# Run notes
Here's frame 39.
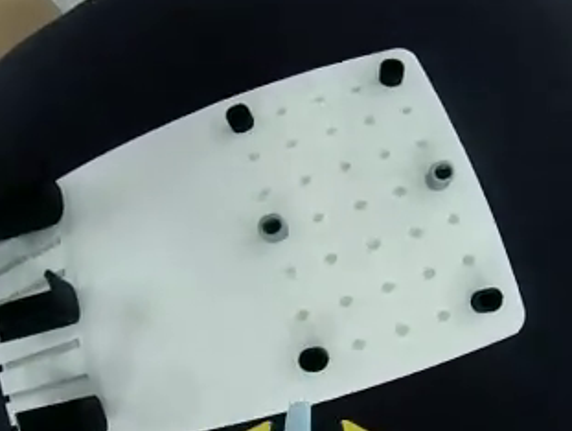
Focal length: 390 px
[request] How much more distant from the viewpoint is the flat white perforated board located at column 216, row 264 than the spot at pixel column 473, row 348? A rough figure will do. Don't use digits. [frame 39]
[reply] One inch.
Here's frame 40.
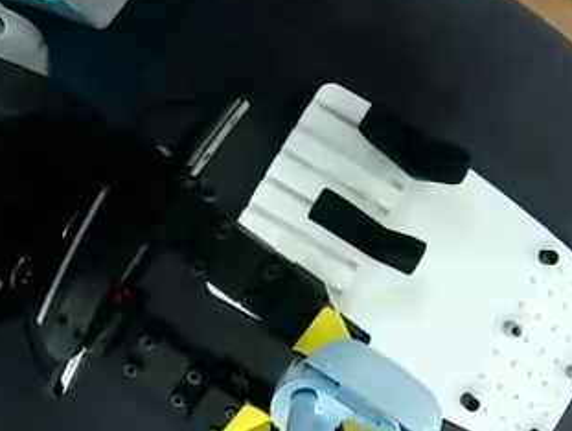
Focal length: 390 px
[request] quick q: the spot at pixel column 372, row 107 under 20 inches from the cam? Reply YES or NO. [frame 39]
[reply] YES.
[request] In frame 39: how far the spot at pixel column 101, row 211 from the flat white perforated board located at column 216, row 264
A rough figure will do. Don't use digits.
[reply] Three inches.
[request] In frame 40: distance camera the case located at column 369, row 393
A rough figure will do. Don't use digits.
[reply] Four inches.
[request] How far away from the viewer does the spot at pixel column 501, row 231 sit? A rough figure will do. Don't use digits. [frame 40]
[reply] Nine inches.
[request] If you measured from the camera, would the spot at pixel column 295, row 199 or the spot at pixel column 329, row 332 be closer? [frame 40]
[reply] The spot at pixel column 329, row 332.
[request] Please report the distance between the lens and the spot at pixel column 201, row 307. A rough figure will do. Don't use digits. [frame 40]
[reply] Ten inches.
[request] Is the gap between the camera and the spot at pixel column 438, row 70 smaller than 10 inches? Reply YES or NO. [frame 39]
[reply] YES.
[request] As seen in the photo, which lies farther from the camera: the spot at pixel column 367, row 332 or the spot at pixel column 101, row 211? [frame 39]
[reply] The spot at pixel column 101, row 211.
